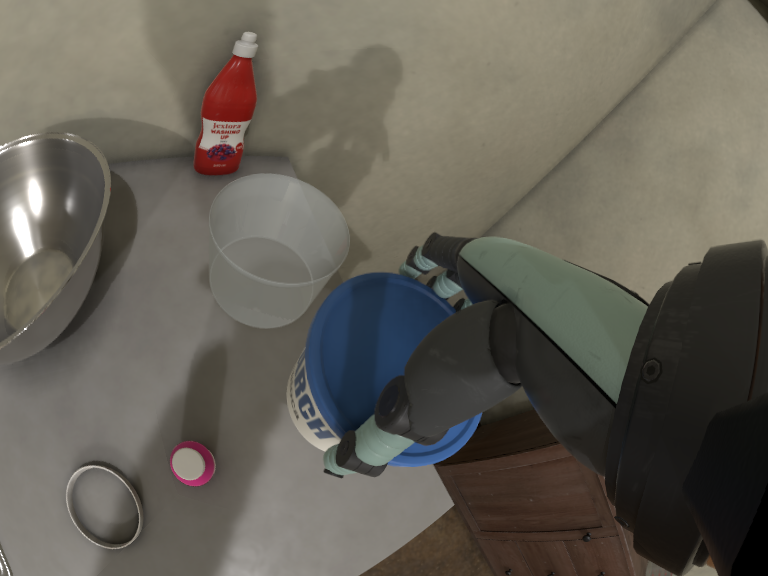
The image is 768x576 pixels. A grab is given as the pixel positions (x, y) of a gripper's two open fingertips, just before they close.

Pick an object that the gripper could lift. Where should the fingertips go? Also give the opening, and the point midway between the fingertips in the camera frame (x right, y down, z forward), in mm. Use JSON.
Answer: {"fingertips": [[86, 461], [128, 549]], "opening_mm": 90, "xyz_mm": [-253, 198, 140]}

